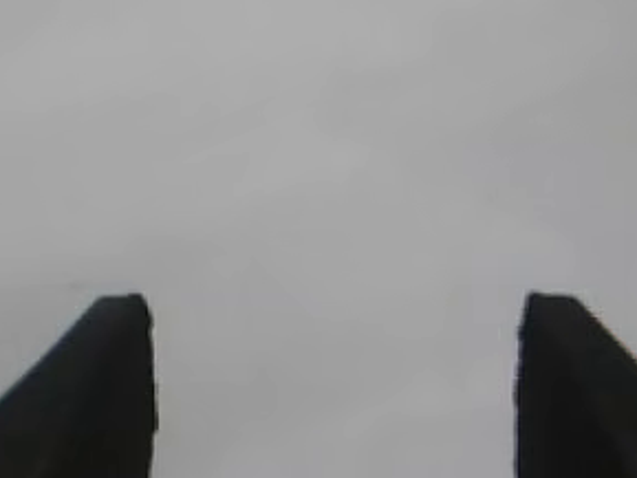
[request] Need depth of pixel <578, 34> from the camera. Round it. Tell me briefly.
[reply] Relative to the camera, pixel <578, 34> sits at a depth of 40 cm.
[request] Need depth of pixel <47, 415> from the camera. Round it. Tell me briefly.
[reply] Relative to the camera, pixel <47, 415> sits at a depth of 10 cm.
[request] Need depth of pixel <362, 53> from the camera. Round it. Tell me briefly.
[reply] Relative to the camera, pixel <362, 53> sits at a depth of 40 cm.
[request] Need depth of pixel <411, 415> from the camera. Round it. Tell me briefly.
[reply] Relative to the camera, pixel <411, 415> sits at a depth of 35 cm.
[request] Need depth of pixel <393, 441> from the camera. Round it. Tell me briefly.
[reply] Relative to the camera, pixel <393, 441> sits at a depth of 34 cm.
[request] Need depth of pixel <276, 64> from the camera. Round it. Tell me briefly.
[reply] Relative to the camera, pixel <276, 64> sits at a depth of 40 cm.
